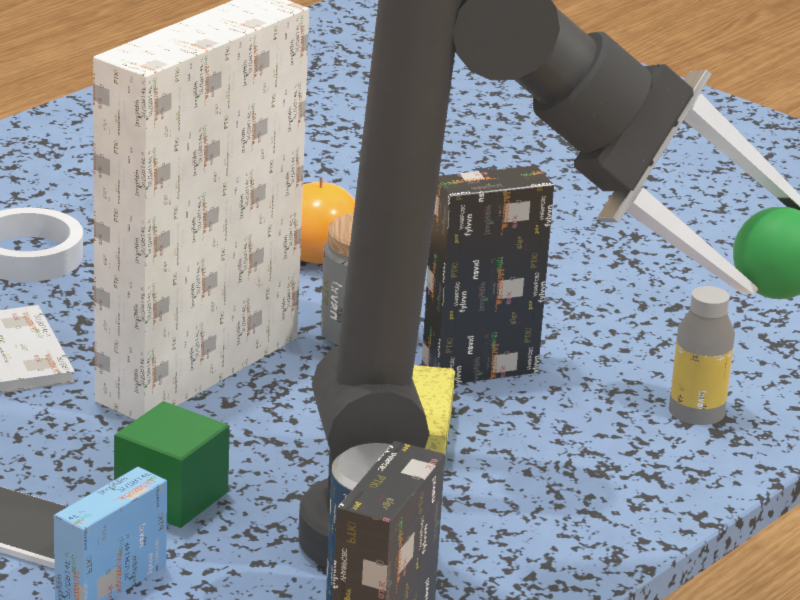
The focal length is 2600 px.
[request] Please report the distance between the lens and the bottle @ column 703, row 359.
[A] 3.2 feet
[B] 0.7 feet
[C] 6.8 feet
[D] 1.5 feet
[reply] C
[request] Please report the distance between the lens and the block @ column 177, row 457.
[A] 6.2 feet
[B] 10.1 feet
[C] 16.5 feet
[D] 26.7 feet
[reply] A
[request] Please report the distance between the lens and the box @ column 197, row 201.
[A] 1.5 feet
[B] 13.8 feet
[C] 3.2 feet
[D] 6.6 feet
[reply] D
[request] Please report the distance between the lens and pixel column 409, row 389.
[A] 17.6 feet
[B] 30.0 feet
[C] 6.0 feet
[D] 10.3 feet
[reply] C
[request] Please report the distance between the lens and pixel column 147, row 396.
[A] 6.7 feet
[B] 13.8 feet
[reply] A
